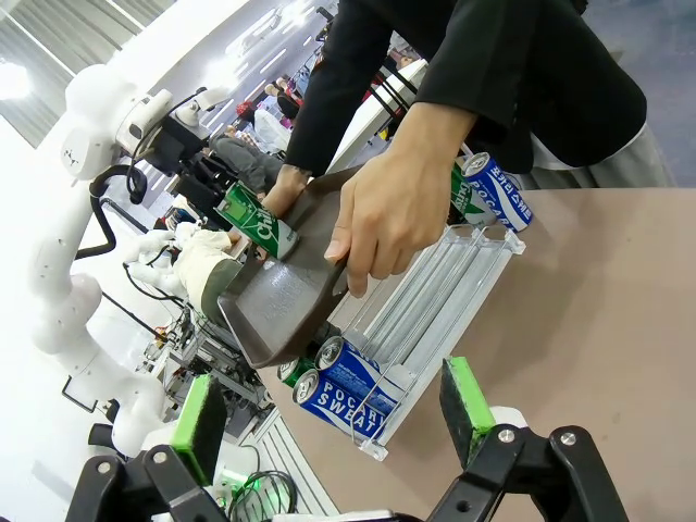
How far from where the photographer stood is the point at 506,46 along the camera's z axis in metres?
0.34

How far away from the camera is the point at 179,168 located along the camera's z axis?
49.9cm

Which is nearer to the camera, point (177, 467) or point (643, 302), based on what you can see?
point (177, 467)

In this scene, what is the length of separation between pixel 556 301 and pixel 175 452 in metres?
0.47

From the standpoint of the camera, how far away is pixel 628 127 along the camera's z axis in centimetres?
57.0

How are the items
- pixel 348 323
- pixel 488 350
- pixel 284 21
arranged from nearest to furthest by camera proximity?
pixel 488 350
pixel 348 323
pixel 284 21

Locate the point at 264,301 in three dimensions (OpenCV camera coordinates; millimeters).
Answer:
(-132, 49, 612)

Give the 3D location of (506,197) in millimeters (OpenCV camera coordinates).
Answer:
(238, -110, 557)

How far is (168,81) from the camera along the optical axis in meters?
3.86

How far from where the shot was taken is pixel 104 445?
9.555 ft

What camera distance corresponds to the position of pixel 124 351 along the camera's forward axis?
8.695 ft

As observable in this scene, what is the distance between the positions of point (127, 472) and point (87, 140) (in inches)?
20.83

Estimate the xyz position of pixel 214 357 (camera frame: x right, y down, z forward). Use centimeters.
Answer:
(-103.5, 67.2, 289.7)

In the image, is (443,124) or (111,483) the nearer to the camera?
(111,483)

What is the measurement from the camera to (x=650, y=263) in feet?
1.19

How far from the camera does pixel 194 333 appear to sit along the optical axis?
8.838ft

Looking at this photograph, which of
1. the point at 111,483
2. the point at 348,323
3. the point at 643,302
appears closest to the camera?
the point at 111,483

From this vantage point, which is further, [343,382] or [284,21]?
[284,21]

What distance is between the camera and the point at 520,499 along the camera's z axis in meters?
0.32

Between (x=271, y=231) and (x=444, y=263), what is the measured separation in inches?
11.85

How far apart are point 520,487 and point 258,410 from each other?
2970mm

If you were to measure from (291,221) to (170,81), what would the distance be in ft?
13.99

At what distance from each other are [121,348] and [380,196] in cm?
297.0
